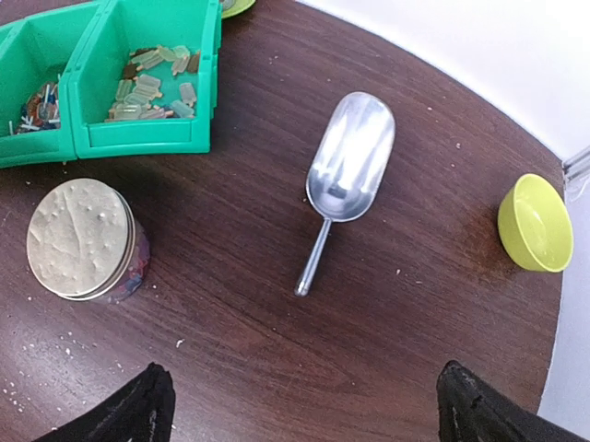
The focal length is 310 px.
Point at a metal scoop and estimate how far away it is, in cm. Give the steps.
Pixel: (347, 169)
Opposite edges: (306, 184), (368, 208)
Span in the image = sqrt((368 - 306)^2 + (208 - 184)^2) = 66 px
Actual span ≈ 5.4 cm
Distance from the camera = focal length * actual span / span in the image = 310 * 5.4 / 66 = 25.4 cm
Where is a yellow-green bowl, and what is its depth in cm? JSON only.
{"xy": [533, 218], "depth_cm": 30.9}
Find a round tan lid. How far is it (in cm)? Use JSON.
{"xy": [78, 227], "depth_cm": 17.1}
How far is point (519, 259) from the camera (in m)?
0.272
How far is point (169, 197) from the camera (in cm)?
25.6
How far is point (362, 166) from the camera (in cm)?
24.6
